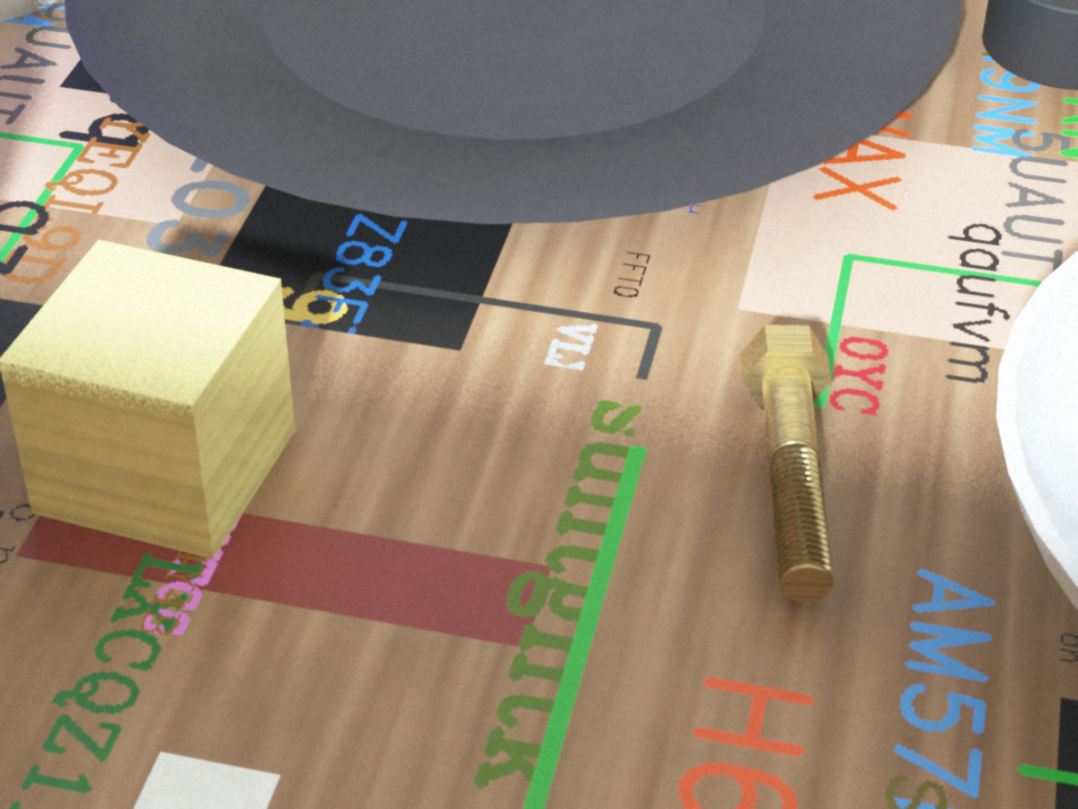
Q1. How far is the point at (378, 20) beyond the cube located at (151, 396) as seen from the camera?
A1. The point at (378, 20) sits 16.4 cm further back.

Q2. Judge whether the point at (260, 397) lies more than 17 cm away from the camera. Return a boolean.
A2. True

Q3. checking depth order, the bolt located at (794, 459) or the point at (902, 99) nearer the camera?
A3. The bolt located at (794, 459) is in front.

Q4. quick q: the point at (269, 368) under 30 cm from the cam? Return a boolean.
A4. False

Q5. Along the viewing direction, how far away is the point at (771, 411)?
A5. I'd estimate 40.0 cm.

